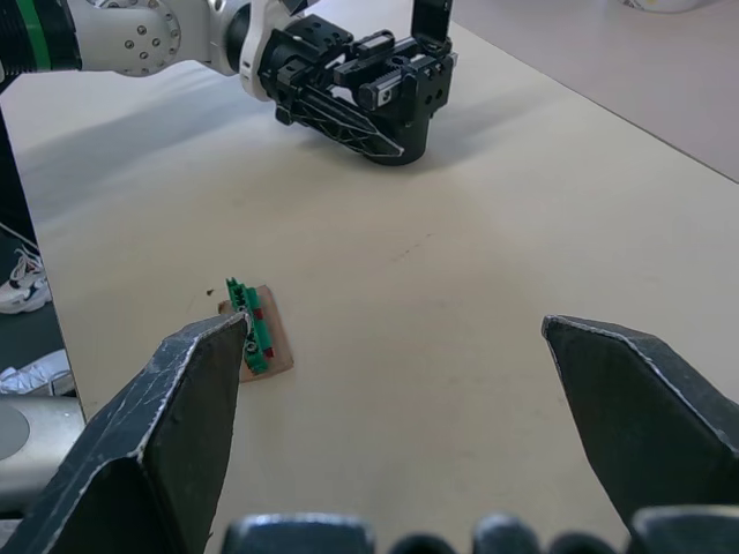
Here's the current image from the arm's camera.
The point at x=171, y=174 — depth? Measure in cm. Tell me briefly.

I'd estimate 29.1cm.

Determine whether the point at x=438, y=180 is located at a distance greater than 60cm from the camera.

No

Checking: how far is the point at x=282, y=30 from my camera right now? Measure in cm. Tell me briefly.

28.1cm from the camera.

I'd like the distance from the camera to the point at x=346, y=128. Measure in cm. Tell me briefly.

Roughly 27.7cm.

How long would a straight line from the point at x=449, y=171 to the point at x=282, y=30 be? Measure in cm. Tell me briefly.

13.7cm or so.

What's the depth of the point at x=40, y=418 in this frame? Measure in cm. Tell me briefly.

34.6cm from the camera.

